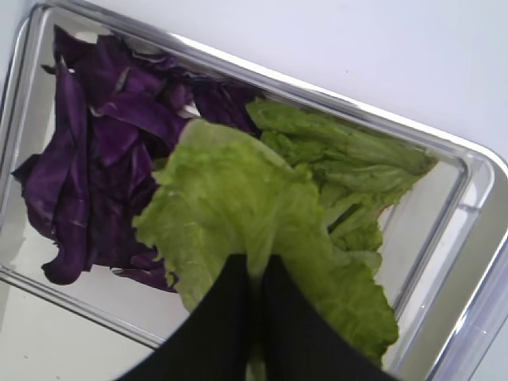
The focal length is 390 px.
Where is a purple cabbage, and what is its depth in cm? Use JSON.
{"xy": [121, 98], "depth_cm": 18.4}
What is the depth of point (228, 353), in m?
0.069
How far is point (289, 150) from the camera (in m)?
0.172
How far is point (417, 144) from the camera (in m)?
0.154
